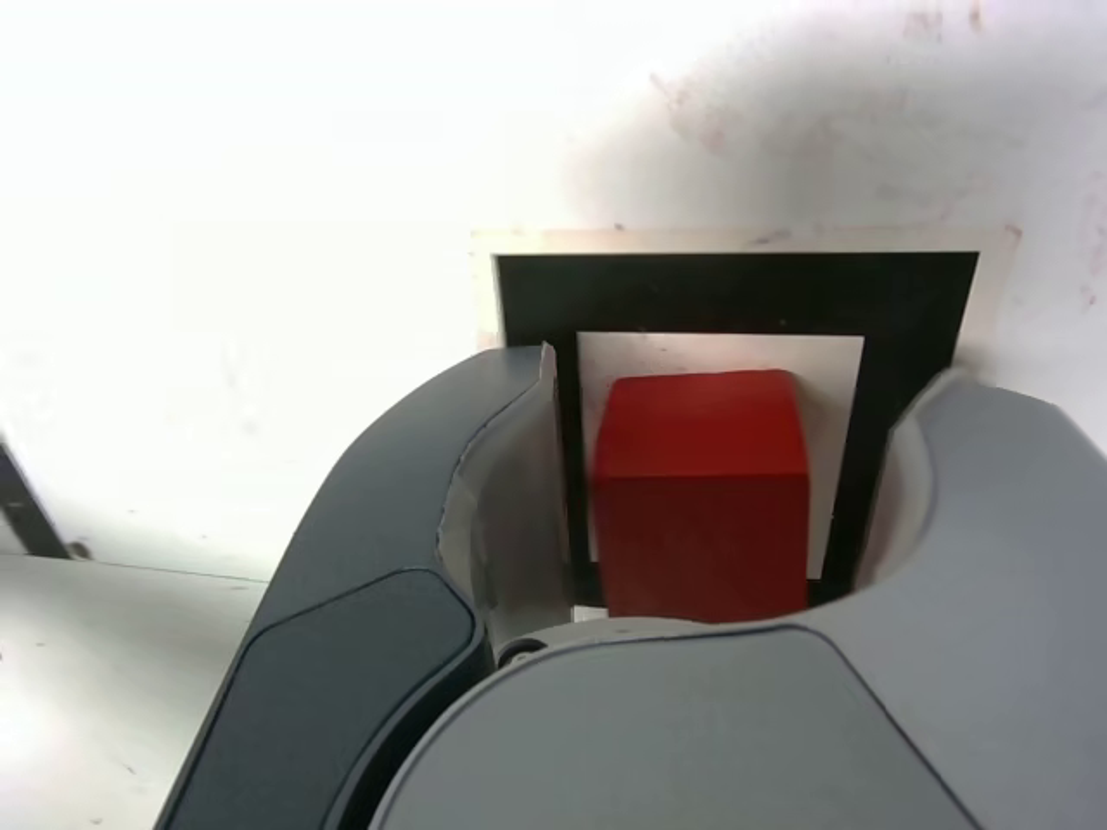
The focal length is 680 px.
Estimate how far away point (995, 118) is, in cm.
11.7
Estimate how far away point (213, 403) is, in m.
0.187
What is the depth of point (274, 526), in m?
0.209
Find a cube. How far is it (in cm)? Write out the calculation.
Position in the image: (699, 495)
Edge pixels: (592, 502), (808, 493)
Size in pixels = √((808 − 592)² + (502 − 493)²) = 216 px
Physical size ≈ 3.9 cm
Depth = focal length × physical size / size in pixels = 680 × 3.9 / 216 = 12.3 cm
